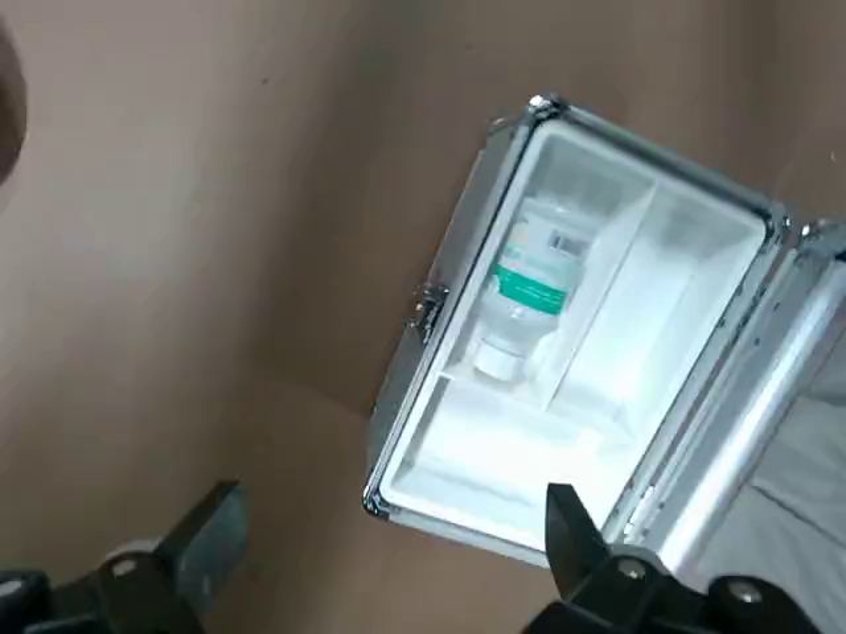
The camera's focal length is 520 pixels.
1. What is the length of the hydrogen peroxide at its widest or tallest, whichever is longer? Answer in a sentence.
Measured end to end, the hydrogen peroxide is approximately 0.096 metres.
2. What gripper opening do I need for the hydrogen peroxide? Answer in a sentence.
A grasp on the hydrogen peroxide requires a jaw opening of about 0.042 metres.
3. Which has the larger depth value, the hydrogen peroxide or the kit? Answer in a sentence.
Between the hydrogen peroxide and the kit, the object deeper in the scene is the kit.
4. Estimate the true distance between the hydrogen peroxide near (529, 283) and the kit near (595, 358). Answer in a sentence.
The straight-line distance between the hydrogen peroxide and the kit is 0.092 metres.
